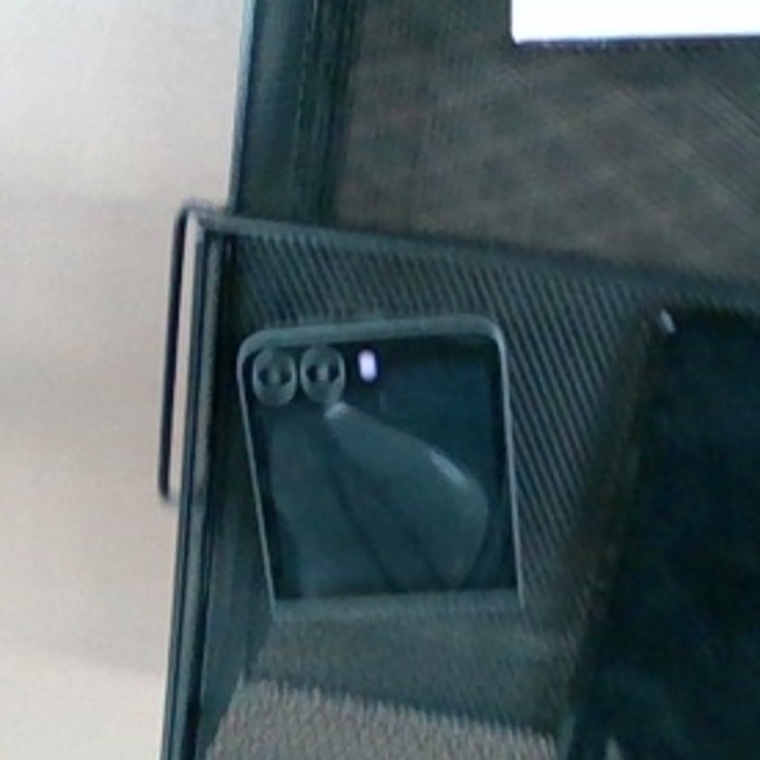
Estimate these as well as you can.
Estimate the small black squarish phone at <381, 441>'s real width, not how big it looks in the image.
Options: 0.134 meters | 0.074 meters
0.074 meters
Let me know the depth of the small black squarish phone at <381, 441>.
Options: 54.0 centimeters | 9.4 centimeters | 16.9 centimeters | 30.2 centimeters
30.2 centimeters
